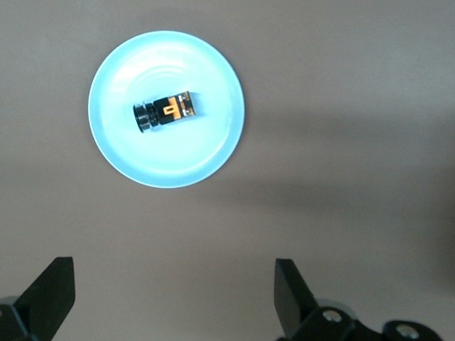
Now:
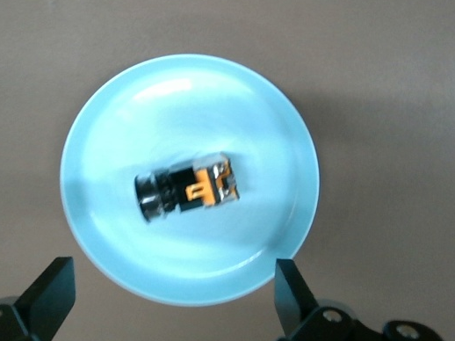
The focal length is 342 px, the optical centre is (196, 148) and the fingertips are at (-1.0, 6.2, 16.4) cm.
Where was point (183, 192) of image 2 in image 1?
[162, 110]
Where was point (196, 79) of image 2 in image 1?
[169, 46]
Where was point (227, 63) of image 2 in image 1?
[187, 36]
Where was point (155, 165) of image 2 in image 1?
[146, 101]
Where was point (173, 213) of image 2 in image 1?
[157, 126]
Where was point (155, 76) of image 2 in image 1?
[144, 45]
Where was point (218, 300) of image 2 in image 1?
[188, 183]
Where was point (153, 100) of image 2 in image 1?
[143, 61]
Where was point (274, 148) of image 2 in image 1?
[217, 88]
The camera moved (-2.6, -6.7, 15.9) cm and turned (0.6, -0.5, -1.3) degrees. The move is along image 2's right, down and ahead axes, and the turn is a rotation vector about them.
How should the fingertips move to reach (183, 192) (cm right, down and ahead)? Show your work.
In image 1: (162, 110)
Lens distortion: small
Corrected for the turn = (162, 110) rotated by (-0.6, 0.5, 1.3) degrees = (166, 113)
Disparity in y = 113 - 192 = -79 px
Pixels from centre = 113 - 148 = -35 px
Depth = (focal length · move down - pixels from centre · move ahead) / disparity = (342 · (-6.7) - (-35) · 15.9) / (-79) = (-2291.4 - (-556.5)) / (-79) = -1734.9 / (-79) = 22.0 cm
Right of the camera = (x - centre x) · depth / focal length = (183 - 196) · 22.0 / 342 = -0.8 cm
Down from the camera = (y - centre y) · depth / focal length = (192 - 148) · 22.0 / 342 = 2.8 cm
From the fingertips = (right, down, depth) - fingertips = (-0.8, 2.8, 22.0) - (-1.0, 6.2, 16.4) = (0.2, -3.4, 5.6) cm
Is that point where the fingertips would close? no
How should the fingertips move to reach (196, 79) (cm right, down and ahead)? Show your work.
In image 1: (169, 46)
Lens distortion: small
Corrected for the turn = (169, 46) rotated by (-0.6, 0.5, 1.3) degrees = (174, 49)
Disparity in y = 49 - 79 = -30 px
Pixels from centre = 49 - 148 = -99 px
Depth = (focal length · move down - pixels from centre · move ahead) / disparity = (342 · (-6.7) - (-99) · 15.9) / (-30) = (-2291.4 - (-1574.1)) / (-30) = -717.3 / (-30) = 23.9 cm
Right of the camera = (x - centre x) · depth / focal length = (196 - 196) · 23.9 / 342 = 0.0 cm
Down from the camera = (y - centre y) · depth / focal length = (79 - 148) · 23.9 / 342 = -4.8 cm
From the fingertips = (right, down, depth) - fingertips = (0.0, -4.8, 23.9) - (-1.0, 6.2, 16.4) = (1.0, -11.0, 7.5) cm
Is that point where the fingertips would close? no
